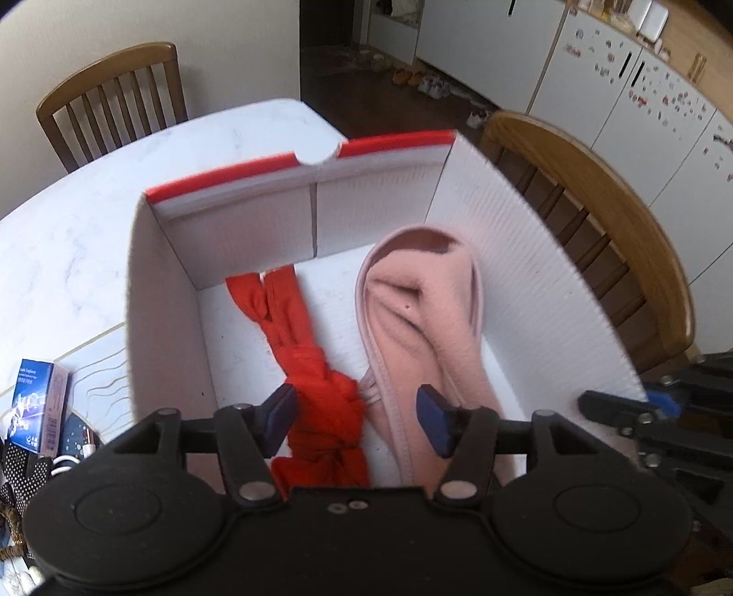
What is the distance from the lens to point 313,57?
2016mm

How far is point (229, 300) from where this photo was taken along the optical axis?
0.777 feet

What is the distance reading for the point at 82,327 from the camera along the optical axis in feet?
0.716

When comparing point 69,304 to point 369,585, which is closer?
point 369,585

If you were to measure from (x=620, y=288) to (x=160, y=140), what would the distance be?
679 mm

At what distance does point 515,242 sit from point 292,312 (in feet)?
0.480

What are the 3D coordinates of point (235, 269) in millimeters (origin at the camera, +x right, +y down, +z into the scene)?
(-90, -31, 232)

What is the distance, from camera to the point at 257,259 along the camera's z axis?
0.234 metres

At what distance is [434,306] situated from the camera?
0.163 meters

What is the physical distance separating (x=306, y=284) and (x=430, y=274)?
0.109 metres

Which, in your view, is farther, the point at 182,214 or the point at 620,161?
the point at 620,161

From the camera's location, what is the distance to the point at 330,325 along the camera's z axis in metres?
0.235

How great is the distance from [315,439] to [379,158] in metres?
0.166

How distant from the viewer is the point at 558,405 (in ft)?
0.576

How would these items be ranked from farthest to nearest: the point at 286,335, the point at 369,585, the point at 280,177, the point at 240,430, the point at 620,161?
the point at 620,161 → the point at 286,335 → the point at 280,177 → the point at 240,430 → the point at 369,585

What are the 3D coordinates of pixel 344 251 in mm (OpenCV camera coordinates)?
(-13, -48, 264)

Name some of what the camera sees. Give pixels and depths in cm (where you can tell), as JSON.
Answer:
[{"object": "small blue carton", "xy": [32, 399]}, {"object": "white marble table", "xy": [92, 229], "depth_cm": 26.6}, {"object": "knotted red cloth", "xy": [316, 376]}, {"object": "white cardboard box", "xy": [504, 239], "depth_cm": 18.7}, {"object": "pink fleece cloth", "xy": [426, 321], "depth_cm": 16.8}]

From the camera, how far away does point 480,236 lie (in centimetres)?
20.7
